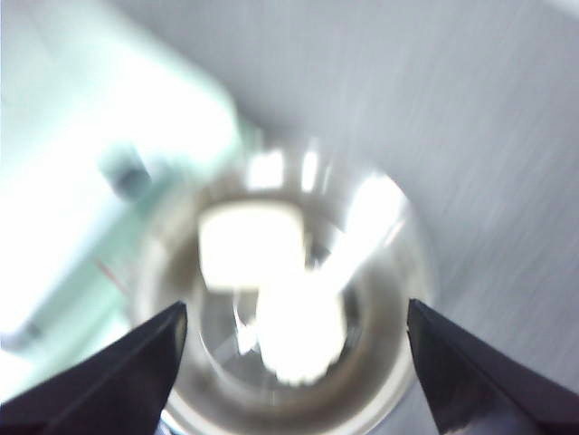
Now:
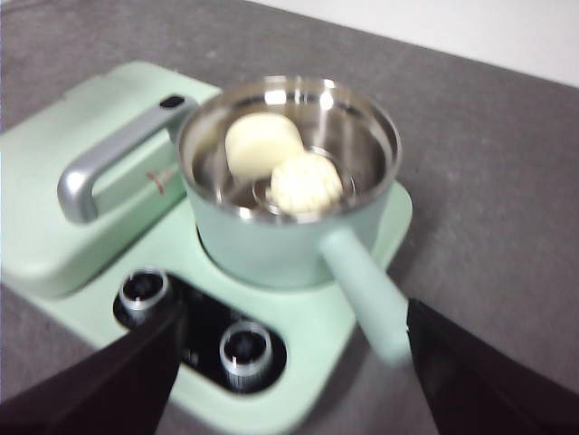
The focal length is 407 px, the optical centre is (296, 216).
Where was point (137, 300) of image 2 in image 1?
out of view
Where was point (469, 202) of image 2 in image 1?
[508, 257]
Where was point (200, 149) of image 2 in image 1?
[157, 283]
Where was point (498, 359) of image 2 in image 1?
on the gripper
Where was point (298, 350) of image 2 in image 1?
out of view
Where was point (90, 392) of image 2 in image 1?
on the gripper
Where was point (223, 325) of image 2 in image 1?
out of view
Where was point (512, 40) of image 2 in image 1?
out of view
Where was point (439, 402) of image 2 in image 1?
on the gripper
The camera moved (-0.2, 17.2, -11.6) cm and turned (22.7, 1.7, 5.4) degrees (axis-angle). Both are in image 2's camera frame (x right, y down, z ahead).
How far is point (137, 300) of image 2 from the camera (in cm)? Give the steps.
Match in image 1: out of view, so can't triangulate
Depth by eye ≈ 27.6 cm
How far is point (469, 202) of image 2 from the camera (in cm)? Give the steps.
Match in image 1: (508, 257)
Lens distortion: small
With the camera's turn undone = (508, 257) rotated by (-22.7, -1.7, -5.4) degrees = (528, 411)
Shift in y = 411 − 202 = 209 px
Pixels from centre = 411 − 216 = 195 px
Depth = (focal length × move down − pixels from centre × move ahead) ÷ shift = (407 × 17.2 − 195 × (-11.6)) ÷ 209 = (7000.4 − (-2262)) ÷ 209 = 9262.4 ÷ 209 = 44.3 cm
